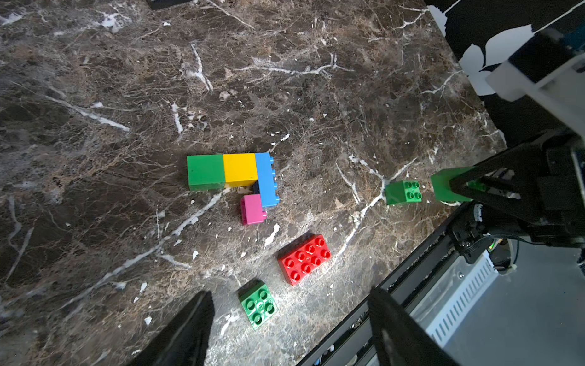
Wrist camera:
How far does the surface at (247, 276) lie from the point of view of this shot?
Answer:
258 millimeters
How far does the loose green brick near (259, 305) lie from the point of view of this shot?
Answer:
237 millimeters
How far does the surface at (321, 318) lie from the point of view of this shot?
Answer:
280 millimeters
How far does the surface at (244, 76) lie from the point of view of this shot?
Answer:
315 millimeters
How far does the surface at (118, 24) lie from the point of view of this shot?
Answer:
264 millimeters
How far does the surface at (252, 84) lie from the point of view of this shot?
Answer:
317 millimeters
